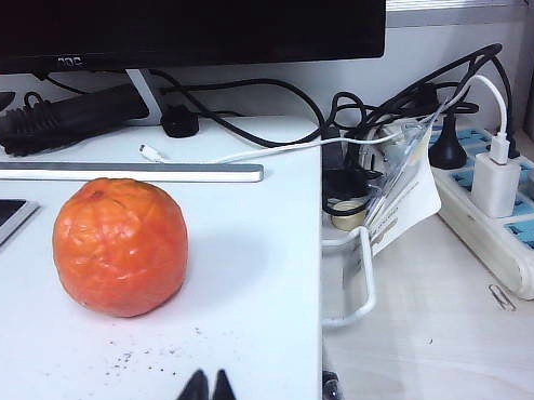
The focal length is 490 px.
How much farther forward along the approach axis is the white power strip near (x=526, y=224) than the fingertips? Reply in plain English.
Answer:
Only counting the approach direction, the white power strip near (x=526, y=224) is forward of the fingertip plane by 240 millimetres.
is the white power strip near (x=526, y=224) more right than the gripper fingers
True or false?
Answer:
True.
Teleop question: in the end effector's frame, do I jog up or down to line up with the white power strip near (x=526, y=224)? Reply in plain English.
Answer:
To aim directly at the white power strip near (x=526, y=224), the end effector must shift, in its own frame, down.
